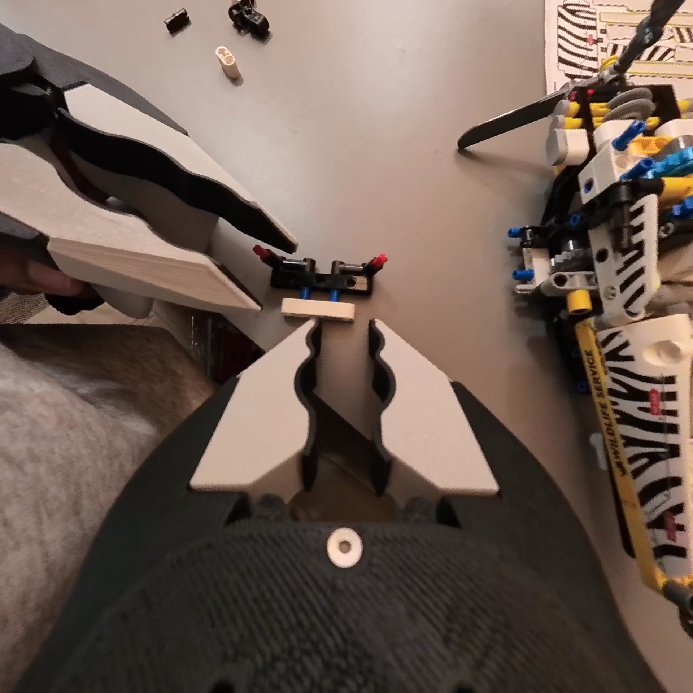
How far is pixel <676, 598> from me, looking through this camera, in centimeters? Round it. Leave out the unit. 10
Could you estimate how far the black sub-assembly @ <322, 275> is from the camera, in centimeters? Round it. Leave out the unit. 15
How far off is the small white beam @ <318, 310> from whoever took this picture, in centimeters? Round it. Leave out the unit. 15
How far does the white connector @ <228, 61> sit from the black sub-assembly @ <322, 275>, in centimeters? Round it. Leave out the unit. 15
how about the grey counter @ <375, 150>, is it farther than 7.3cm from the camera yes
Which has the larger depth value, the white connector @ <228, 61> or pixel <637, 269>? white connector @ <228, 61>
